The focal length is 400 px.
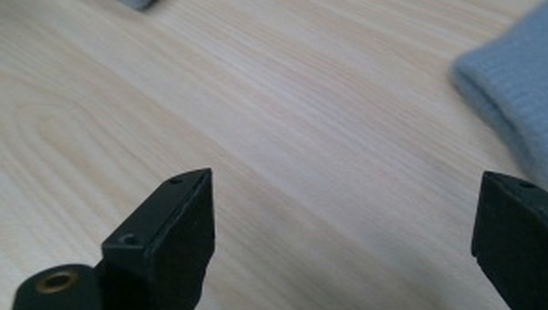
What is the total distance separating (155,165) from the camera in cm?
15.4

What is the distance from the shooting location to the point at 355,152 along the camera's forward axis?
143 millimetres

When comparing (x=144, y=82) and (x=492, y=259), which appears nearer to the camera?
(x=492, y=259)

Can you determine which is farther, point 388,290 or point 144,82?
point 144,82

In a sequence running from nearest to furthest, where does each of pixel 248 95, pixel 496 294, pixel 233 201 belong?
pixel 496 294, pixel 233 201, pixel 248 95

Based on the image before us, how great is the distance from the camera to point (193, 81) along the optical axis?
6.70 inches

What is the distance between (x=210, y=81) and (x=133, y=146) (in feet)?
0.133

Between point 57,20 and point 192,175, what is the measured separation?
15.6 centimetres

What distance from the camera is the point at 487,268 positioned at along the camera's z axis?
0.287ft

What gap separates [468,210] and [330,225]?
46 mm

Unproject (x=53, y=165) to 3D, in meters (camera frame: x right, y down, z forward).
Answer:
(-0.086, 0.004, 0.162)

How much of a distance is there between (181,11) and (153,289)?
15.5 cm

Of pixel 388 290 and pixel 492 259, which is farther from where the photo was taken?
pixel 388 290

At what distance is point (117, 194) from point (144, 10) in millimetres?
95

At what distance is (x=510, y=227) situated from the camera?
0.259ft

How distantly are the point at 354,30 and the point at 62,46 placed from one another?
0.441 ft

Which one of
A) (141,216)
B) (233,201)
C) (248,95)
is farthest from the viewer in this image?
(248,95)

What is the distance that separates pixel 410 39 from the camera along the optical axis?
163mm

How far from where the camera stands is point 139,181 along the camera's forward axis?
152 mm

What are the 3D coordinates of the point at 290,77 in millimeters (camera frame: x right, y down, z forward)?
(7, -32, 163)

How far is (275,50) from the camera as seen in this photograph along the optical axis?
17.1 cm

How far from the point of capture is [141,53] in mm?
182

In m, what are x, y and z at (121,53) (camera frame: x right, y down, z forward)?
(-0.068, -0.045, 0.184)
